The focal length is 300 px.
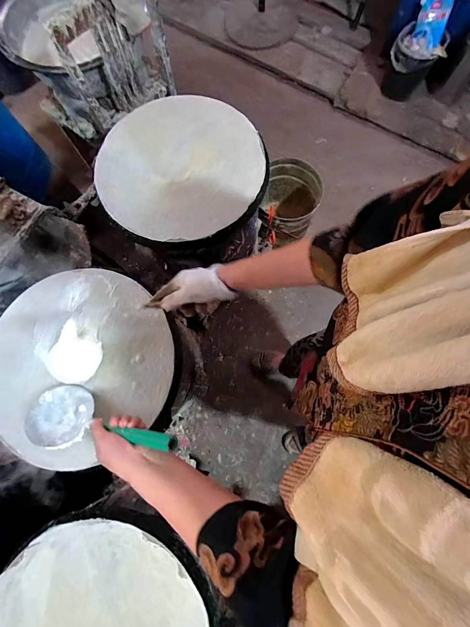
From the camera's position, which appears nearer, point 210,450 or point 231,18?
point 210,450

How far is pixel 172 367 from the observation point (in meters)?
0.58

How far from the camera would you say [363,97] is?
5.113ft

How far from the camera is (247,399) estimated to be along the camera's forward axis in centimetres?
139.9

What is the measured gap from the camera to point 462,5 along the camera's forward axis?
3.969 ft

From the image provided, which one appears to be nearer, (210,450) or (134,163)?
(134,163)

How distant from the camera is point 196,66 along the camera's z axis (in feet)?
5.08

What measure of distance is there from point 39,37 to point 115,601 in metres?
1.68

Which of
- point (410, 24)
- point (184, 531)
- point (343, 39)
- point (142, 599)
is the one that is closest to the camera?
point (184, 531)

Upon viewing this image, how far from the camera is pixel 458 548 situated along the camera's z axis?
14.0cm

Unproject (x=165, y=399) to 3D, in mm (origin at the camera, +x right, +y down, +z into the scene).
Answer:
(-130, 160, 558)

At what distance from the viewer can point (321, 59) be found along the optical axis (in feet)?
5.23

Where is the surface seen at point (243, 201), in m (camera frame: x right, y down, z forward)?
(0.018, -0.247, 0.662)

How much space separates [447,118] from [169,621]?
7.072ft

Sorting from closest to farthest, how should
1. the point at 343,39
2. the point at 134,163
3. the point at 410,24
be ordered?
1. the point at 134,163
2. the point at 410,24
3. the point at 343,39

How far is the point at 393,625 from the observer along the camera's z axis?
15.8cm

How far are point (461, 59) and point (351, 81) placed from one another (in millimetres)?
479

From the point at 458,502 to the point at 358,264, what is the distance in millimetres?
196

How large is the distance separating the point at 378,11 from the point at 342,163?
65.8 cm

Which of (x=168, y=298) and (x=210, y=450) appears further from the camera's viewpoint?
(x=210, y=450)

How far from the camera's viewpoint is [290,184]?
1.38 metres

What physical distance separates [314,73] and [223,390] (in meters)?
1.72

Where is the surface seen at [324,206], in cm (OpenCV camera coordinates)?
(48.3, -58.0, 161.4)
